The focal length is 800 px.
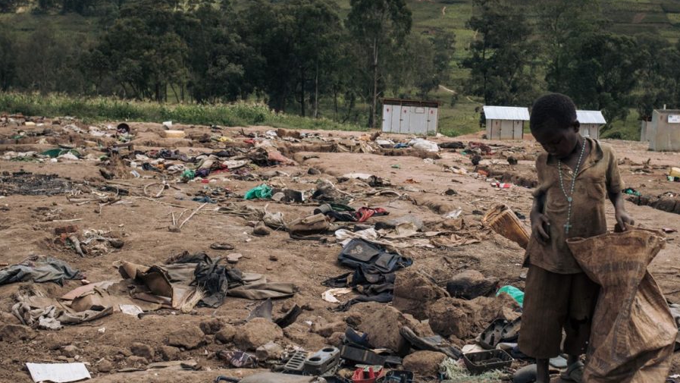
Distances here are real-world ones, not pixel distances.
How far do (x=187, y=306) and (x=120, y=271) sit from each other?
91 centimetres

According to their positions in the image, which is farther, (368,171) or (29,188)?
(368,171)

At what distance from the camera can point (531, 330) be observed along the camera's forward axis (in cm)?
398

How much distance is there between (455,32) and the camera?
63771 mm

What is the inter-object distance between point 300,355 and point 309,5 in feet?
109

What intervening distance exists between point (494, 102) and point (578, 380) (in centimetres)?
3636

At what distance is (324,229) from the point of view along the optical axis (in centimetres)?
887

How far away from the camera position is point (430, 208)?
10.8 meters

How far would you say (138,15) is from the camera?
132ft

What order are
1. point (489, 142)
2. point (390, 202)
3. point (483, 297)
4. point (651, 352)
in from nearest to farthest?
point (651, 352) < point (483, 297) < point (390, 202) < point (489, 142)

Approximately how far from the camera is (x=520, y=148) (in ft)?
73.5

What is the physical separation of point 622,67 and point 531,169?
70.2 feet

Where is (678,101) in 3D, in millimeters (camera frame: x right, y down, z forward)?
(15355, -4087, 35259)

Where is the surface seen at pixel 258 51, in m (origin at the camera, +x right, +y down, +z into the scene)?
(-3.90, -6.72, 38.45)

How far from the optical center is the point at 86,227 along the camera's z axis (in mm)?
8490

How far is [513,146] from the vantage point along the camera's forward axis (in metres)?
22.9

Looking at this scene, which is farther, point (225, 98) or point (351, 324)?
point (225, 98)

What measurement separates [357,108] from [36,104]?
2178 cm

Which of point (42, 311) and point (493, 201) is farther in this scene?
point (493, 201)

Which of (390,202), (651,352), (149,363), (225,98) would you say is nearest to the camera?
(651,352)

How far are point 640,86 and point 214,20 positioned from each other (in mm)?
22011

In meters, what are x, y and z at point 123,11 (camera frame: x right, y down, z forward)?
(-10.96, -9.14, 40.87)

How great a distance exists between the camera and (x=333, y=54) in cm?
3724
